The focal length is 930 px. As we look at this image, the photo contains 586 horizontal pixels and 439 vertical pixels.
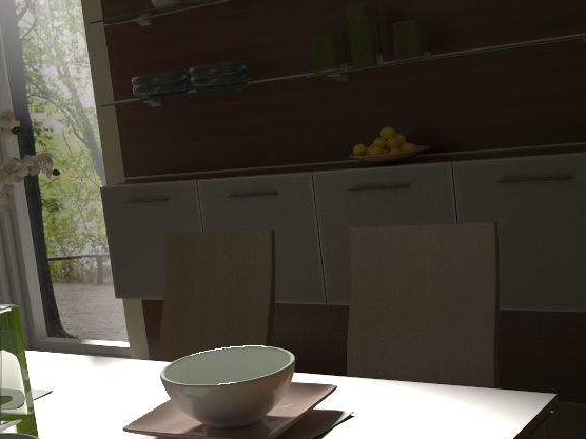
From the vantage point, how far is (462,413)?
61.7 inches

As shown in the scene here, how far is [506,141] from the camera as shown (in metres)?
3.80

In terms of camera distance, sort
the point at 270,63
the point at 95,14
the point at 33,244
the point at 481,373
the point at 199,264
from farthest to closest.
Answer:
the point at 33,244
the point at 95,14
the point at 270,63
the point at 199,264
the point at 481,373

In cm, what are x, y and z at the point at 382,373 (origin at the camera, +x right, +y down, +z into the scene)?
(20, 36, 218)

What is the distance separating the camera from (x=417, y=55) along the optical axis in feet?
12.2

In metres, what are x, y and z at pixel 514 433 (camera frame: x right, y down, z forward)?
(0.34, 0.33, 1.46)

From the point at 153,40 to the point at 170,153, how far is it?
1.88ft

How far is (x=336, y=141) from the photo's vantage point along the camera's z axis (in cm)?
422

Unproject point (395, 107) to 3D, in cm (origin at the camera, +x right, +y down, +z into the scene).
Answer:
(44, -48, 403)

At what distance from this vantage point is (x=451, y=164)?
11.7 feet

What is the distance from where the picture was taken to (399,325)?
217cm

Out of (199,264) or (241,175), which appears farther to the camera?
(241,175)

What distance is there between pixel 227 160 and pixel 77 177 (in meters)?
1.22

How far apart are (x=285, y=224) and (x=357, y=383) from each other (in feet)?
7.43

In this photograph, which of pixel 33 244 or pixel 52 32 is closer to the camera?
pixel 52 32

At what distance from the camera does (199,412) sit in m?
1.51

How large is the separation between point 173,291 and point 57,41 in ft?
10.3

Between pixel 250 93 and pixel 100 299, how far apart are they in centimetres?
172

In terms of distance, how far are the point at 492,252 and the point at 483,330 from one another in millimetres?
172

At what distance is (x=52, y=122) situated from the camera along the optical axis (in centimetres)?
538

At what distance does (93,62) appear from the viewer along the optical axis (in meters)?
4.98

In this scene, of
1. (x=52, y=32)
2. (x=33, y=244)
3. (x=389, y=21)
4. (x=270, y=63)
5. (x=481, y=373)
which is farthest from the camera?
(x=33, y=244)

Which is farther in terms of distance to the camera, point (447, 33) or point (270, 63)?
point (270, 63)
